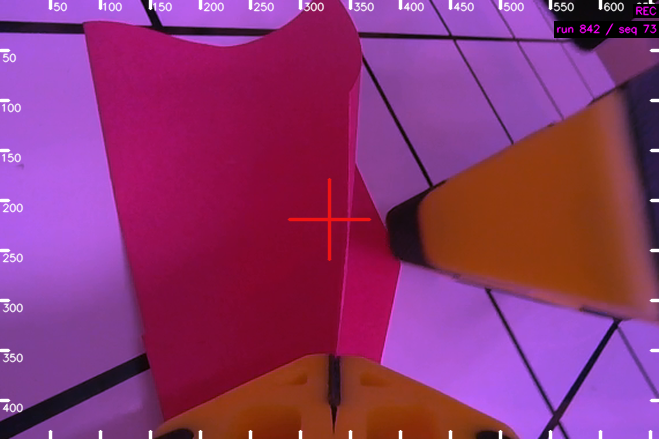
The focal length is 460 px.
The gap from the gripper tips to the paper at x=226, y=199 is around 7.1 cm.
